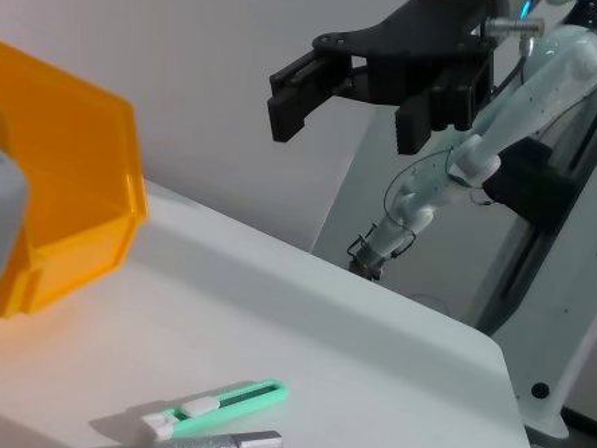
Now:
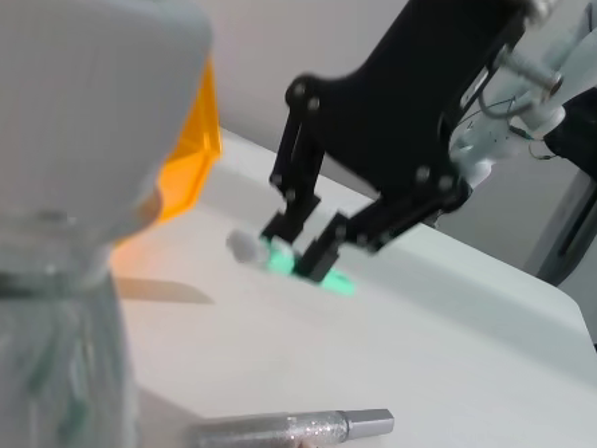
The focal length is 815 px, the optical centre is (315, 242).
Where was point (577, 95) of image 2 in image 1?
[511, 145]
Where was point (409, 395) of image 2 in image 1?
[325, 440]
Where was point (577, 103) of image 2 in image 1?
[512, 152]
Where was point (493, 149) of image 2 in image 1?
[433, 196]
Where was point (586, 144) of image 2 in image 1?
[523, 190]
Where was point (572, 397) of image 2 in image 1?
[483, 438]
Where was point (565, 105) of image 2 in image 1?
[500, 154]
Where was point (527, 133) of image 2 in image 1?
[466, 181]
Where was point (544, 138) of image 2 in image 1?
[482, 186]
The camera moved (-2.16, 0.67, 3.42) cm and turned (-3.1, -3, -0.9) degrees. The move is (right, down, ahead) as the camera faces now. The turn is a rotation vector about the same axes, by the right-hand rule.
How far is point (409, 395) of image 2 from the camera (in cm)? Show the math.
In image 1: (325, 440)
Lens distortion: small
With the camera's turn undone = (325, 440) rotated by (3.1, 3, 0.9) degrees = (365, 395)
Parallax in x = 365 − 409 = -44 px
Pixels from centre = 365 − 315 = 50 px
Depth = (focal length × move right − pixels from centre × move ahead) / parallax = (815 × (-2.16) − 50 × 3.42) / (-44) = (-1760.4 − 171) / (-44) = -1931.4 / (-44) = 43.9 cm
